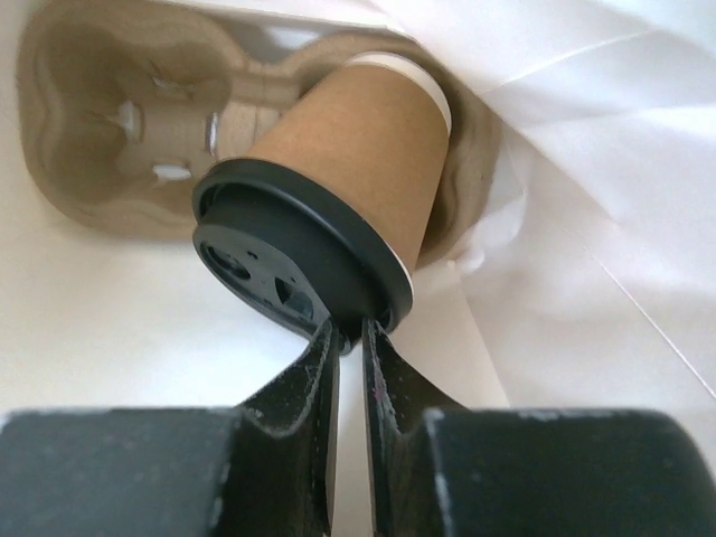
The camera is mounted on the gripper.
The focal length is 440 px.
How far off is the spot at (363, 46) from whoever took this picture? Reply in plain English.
The spot at (363, 46) sits 8.9 in from the camera.

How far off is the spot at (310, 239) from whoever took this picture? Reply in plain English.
The spot at (310, 239) sits 5.8 in from the camera.

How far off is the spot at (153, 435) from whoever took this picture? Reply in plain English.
The spot at (153, 435) sits 1.3 in from the camera.

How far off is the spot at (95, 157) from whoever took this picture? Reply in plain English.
The spot at (95, 157) sits 10.0 in from the camera.

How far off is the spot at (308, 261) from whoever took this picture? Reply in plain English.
The spot at (308, 261) sits 5.7 in from the camera.

